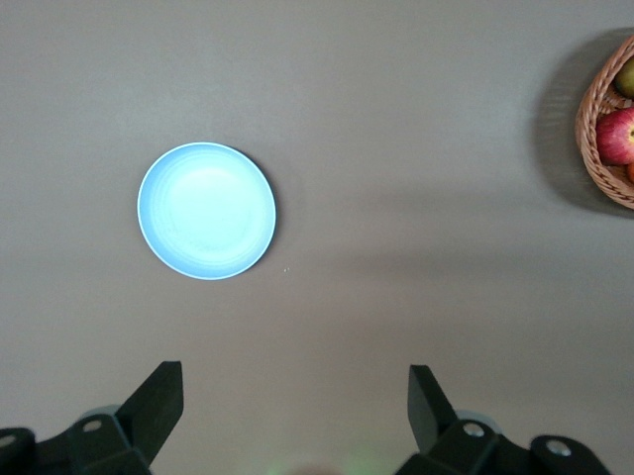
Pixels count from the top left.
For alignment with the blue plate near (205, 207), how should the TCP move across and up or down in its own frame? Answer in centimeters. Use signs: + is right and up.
[-15.9, 7.8]
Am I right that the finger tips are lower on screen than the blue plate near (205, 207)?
yes
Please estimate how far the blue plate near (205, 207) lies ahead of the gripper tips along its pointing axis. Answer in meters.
0.411
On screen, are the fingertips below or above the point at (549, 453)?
above
